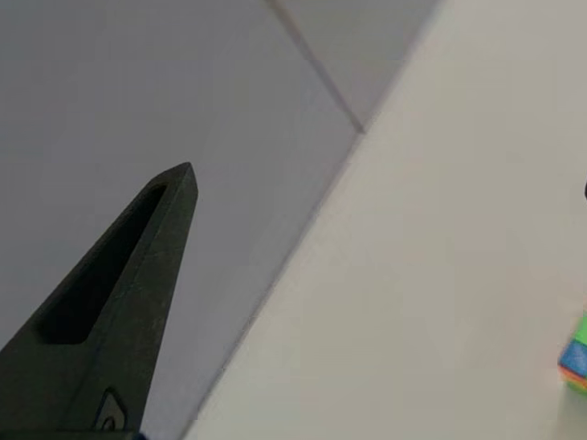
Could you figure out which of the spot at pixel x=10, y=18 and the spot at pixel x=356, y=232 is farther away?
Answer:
The spot at pixel x=356, y=232.
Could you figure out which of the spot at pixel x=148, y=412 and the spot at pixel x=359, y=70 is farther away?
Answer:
The spot at pixel x=359, y=70.
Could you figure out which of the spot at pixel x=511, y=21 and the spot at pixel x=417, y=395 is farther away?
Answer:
The spot at pixel x=511, y=21.
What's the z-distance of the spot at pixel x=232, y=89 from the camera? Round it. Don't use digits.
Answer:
Sixteen inches.
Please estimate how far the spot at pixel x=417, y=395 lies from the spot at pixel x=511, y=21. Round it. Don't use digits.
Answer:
Sixteen inches.
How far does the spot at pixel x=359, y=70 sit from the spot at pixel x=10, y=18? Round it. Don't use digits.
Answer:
Twelve inches.
